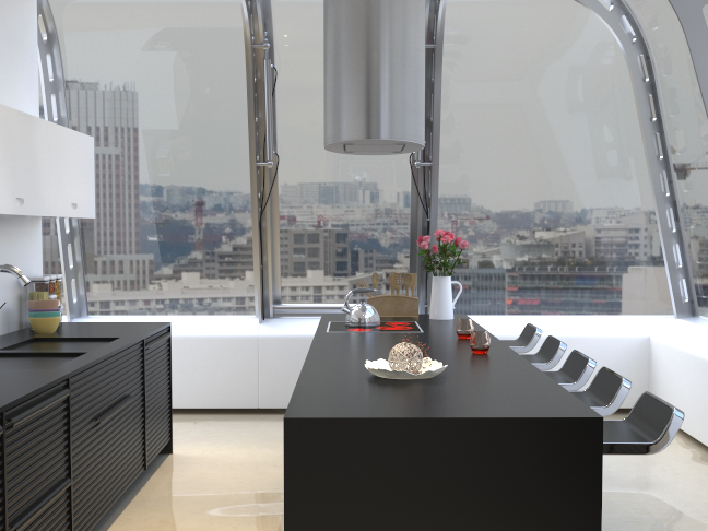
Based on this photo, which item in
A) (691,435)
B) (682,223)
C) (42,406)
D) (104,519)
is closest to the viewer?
(42,406)

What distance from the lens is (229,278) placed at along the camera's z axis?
796 centimetres

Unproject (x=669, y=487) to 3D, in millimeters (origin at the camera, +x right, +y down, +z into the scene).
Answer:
(1772, 1250, 5401)

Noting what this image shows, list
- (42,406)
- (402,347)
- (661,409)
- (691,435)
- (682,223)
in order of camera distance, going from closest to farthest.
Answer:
(661,409), (42,406), (402,347), (691,435), (682,223)

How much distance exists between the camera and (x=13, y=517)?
11.0 ft

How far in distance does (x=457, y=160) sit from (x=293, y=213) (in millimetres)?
1369

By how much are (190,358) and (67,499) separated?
358 centimetres

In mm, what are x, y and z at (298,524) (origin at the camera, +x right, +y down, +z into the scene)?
(-174, 821, 3040)

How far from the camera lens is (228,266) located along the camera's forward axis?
7.92 m

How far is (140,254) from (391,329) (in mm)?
2952

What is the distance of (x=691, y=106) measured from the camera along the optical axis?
680cm

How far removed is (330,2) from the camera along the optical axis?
554 centimetres

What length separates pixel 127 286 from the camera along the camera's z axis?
799cm

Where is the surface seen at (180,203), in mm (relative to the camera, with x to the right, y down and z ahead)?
(-1382, -491, 7761)

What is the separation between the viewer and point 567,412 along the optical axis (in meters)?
3.11

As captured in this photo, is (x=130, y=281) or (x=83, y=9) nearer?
(x=83, y=9)

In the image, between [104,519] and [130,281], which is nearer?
[104,519]

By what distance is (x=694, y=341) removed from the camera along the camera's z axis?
6786 millimetres

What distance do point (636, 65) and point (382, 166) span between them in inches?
80.5

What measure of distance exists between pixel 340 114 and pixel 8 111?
1.76 meters

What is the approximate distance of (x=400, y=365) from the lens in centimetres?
387

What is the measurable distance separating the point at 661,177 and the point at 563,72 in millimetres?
1164

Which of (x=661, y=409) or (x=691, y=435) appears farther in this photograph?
(x=691, y=435)
